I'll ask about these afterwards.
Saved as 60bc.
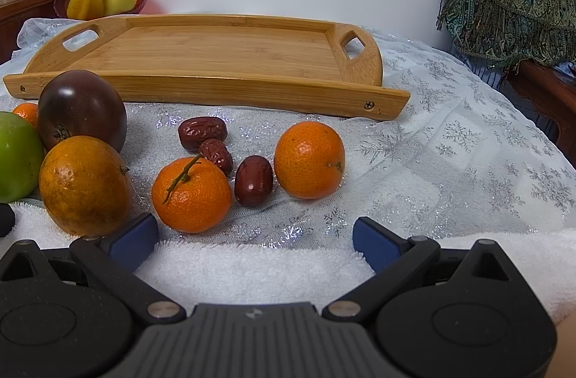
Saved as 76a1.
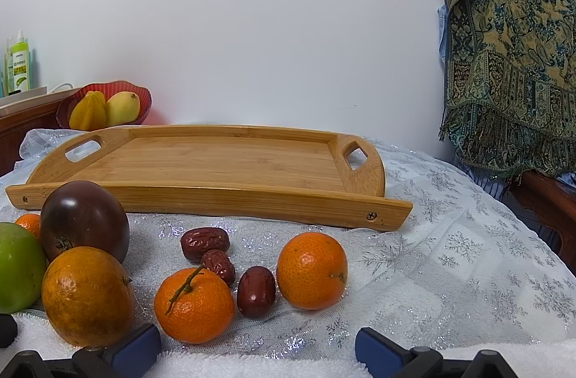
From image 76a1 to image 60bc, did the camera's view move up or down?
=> down
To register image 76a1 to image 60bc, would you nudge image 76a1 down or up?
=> up
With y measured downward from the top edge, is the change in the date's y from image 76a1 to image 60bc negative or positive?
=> negative
